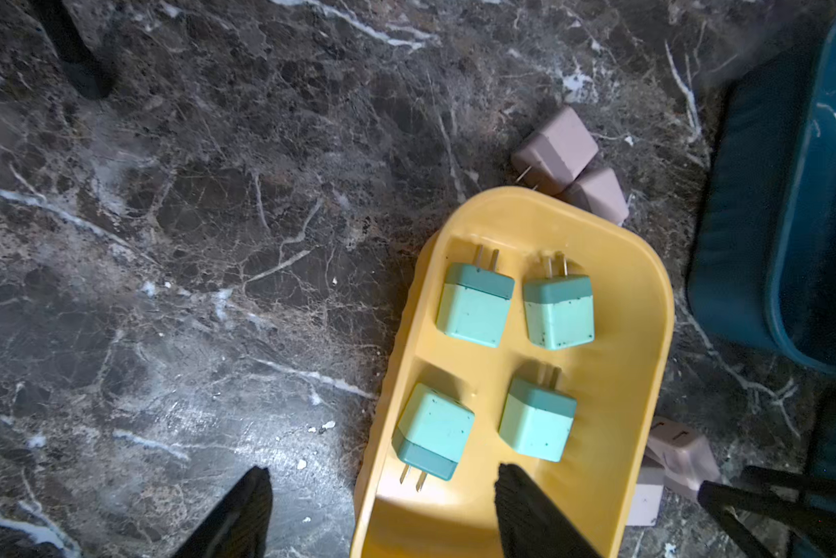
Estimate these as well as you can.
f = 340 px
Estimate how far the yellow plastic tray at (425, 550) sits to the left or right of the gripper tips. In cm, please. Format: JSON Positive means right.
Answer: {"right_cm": 3.2}
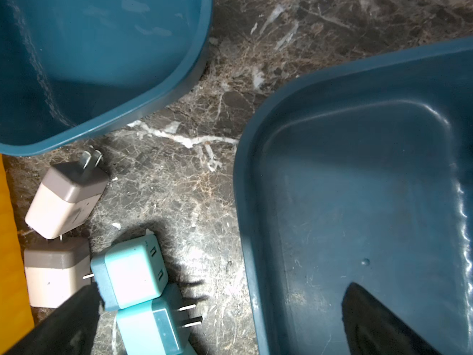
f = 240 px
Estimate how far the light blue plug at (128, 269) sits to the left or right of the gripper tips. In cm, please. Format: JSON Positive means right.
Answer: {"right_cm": -6.6}
